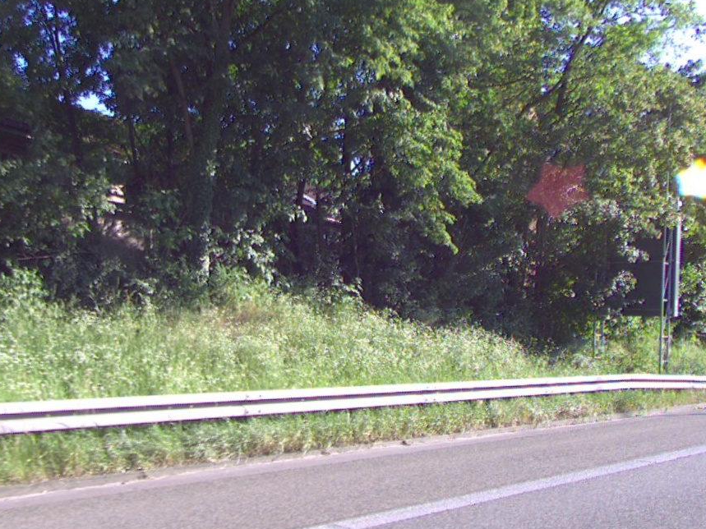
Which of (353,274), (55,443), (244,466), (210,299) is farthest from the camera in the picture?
(353,274)

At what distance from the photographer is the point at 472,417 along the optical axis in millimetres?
14041

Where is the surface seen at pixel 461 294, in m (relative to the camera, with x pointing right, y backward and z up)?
(2.77, -22.65, -0.79)

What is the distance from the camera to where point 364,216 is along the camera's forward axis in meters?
19.7

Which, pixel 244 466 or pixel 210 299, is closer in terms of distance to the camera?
pixel 244 466

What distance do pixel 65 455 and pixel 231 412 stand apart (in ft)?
8.04

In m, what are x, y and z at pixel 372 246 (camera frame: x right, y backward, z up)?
(0.42, -20.27, 0.39)

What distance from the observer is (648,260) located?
26.0 m

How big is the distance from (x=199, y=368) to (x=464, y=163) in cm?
1149

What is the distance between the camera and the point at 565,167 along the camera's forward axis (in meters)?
24.9

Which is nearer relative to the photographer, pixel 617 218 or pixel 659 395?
pixel 659 395

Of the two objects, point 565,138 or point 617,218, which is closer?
point 617,218

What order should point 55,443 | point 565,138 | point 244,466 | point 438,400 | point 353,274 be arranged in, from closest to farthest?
point 55,443
point 244,466
point 438,400
point 353,274
point 565,138

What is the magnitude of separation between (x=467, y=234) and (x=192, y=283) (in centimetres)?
969

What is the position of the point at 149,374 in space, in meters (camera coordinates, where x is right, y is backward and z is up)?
(-2.97, -11.65, -1.55)

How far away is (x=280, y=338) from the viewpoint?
15.4 metres

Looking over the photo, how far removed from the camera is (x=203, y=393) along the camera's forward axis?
37.6ft

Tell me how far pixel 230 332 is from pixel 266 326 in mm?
931

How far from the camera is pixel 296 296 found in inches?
736

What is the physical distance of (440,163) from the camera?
17.9 meters

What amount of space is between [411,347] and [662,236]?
11163 millimetres

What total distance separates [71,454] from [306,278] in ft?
35.8

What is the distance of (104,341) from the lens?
41.9 feet
